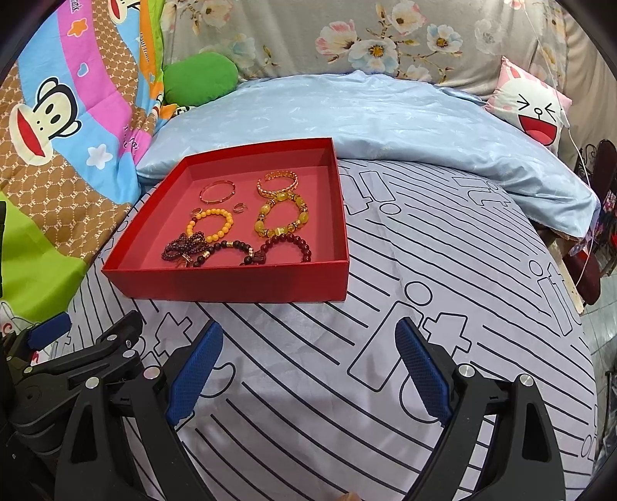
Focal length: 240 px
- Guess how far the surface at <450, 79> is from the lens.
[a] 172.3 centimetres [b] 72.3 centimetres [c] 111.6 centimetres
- b
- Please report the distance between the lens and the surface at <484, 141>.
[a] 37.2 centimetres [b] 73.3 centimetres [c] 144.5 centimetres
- a
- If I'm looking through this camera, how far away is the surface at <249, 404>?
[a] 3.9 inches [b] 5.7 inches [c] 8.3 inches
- b
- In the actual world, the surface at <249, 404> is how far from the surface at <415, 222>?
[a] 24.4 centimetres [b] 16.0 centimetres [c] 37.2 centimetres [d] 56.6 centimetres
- a
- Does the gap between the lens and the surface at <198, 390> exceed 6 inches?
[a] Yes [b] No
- b
